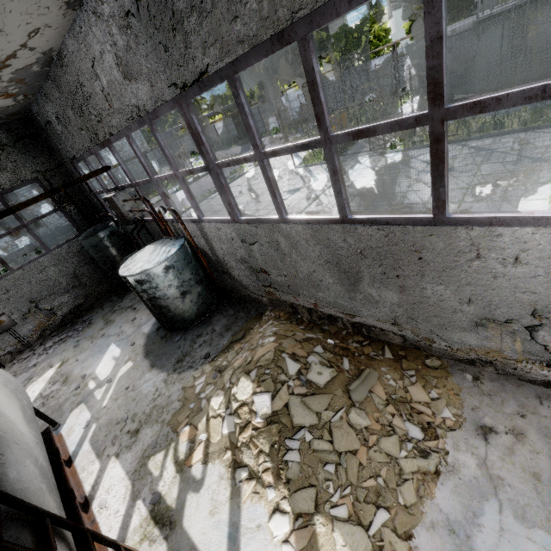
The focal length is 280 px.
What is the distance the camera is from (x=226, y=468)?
4516 millimetres

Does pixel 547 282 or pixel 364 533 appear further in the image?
pixel 364 533

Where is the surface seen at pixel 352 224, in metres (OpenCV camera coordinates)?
(1.18, -0.78, 4.20)

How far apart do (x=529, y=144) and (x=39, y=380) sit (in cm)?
1864

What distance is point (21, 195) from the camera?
27.1m

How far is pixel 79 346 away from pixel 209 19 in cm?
1012

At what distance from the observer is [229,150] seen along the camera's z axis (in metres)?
41.7

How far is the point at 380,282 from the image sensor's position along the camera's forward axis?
14.9 feet

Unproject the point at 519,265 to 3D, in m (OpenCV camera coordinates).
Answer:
(2.77, -0.11, 3.12)

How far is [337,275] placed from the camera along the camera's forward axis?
5094 millimetres

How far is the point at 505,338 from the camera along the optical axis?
380 centimetres

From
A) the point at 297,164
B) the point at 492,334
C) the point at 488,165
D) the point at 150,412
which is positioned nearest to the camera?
the point at 492,334

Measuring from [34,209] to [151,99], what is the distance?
31.9 m

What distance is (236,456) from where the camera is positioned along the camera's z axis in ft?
15.0

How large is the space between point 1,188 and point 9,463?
34.4 feet

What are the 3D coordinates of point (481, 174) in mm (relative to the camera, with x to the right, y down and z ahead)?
(7157, -3511, 9562)

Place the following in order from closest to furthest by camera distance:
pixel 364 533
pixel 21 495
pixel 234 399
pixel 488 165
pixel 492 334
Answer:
1. pixel 21 495
2. pixel 364 533
3. pixel 492 334
4. pixel 234 399
5. pixel 488 165

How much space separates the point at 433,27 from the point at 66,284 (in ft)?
44.9

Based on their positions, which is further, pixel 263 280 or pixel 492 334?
pixel 263 280

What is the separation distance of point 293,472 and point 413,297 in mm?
3134

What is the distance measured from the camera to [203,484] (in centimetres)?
447

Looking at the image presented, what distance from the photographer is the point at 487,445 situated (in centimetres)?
362

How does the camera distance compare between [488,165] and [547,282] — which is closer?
[547,282]
